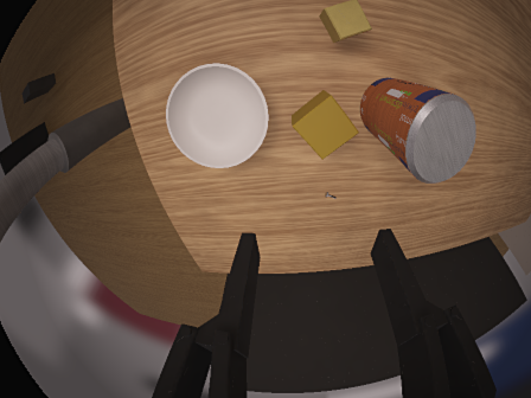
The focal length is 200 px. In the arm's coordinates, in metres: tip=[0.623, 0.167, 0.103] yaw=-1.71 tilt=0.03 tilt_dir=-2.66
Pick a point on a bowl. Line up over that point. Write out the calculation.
Bowl: at (217, 115)
Spot straight below the gripper: (302, 144)
Offset right in the picture ~ -0.094 m
Offset up in the picture ~ 0.043 m
Picture right, in the arm's axes = (cos(yaw), sin(yaw)) = (cos(-1.71), sin(-1.71)) = (-0.139, -0.990)
Picture up, in the arm's axes = (-sin(yaw), cos(yaw)) = (0.990, -0.139)
Move = offset right * picture right + offset up * picture up = -0.094 * (-0.139, -0.990) + 0.043 * (0.990, -0.139) = (0.056, 0.087) m
Goal = tip + move = (0.623, 0.167) + (0.056, 0.087) = (0.679, 0.254) m
Length of the move = sqrt(0.056**2 + 0.087**2) = 0.103 m
Lined up to begin with (within 0.02 m)? 0.103 >= 0.02, so no
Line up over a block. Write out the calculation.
Block: at (324, 124)
Spot straight below the gripper: (302, 144)
Offset right in the picture ~ 0.017 m
Offset up in the picture ~ 0.038 m
Picture right, in the arm's axes = (cos(yaw), sin(yaw)) = (cos(-1.71), sin(-1.71)) = (-0.139, -0.990)
Picture up, in the arm's axes = (-sin(yaw), cos(yaw)) = (0.990, -0.139)
Move = offset right * picture right + offset up * picture up = 0.017 * (-0.139, -0.990) + 0.038 * (0.990, -0.139) = (0.035, -0.022) m
Goal = tip + move = (0.623, 0.167) + (0.035, -0.022) = (0.658, 0.145) m
Length of the move = sqrt(0.035**2 + (-0.022)**2) = 0.041 m
Lined up to begin with (within 0.02 m)? 0.041 >= 0.02, so no
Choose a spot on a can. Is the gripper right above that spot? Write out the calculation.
Can: at (420, 127)
Spot straight below the gripper: (302, 144)
Offset right in the picture ~ 0.069 m
Offset up in the picture ~ 0.059 m
Picture right, in the arm's axes = (cos(yaw), sin(yaw)) = (cos(-1.71), sin(-1.71)) = (-0.139, -0.990)
Picture up, in the arm's axes = (-sin(yaw), cos(yaw)) = (0.990, -0.139)
Move = offset right * picture right + offset up * picture up = 0.069 * (-0.139, -0.990) + 0.059 * (0.990, -0.139) = (0.049, -0.077) m
Goal = tip + move = (0.623, 0.167) + (0.049, -0.077) = (0.672, 0.090) m
Length of the move = sqrt(0.049**2 + (-0.077)**2) = 0.091 m
Lined up (within 0.02 m)? 0.091 >= 0.02, so no
